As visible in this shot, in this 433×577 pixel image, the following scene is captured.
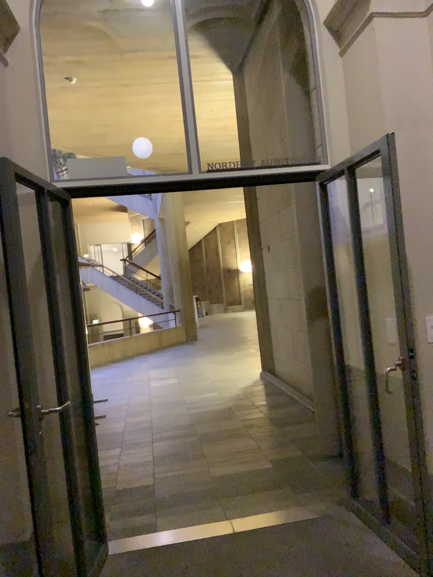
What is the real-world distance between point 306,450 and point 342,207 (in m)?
2.22

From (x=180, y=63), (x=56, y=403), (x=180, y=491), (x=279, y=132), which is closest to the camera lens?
(x=56, y=403)

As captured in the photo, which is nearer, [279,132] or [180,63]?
[180,63]

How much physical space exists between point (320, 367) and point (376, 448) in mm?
1126

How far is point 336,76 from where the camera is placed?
10.2 feet

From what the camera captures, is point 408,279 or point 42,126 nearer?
point 408,279

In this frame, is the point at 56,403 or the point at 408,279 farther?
the point at 56,403

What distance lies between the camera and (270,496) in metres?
3.31

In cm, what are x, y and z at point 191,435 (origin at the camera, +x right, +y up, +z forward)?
(-23, -151, 474)

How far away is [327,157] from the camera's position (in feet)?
10.4

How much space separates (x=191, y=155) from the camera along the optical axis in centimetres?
305

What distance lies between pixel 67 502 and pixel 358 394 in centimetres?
183

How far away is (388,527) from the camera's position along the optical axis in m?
2.63

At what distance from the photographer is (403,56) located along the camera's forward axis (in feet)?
8.87

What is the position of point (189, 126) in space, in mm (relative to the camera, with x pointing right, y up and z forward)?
(-165, 988, 3045)

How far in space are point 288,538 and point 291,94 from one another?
11.2ft

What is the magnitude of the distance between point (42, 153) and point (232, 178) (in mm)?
1147

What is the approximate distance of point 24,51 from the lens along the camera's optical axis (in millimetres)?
2797

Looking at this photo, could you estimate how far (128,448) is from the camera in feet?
14.8

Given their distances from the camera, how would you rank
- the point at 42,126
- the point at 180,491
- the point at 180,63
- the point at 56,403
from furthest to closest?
the point at 180,491, the point at 180,63, the point at 42,126, the point at 56,403

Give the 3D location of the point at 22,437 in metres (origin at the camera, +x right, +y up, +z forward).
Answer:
(-0.83, -0.66, 2.06)

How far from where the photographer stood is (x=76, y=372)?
9.04 feet

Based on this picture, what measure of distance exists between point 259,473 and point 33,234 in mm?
2564
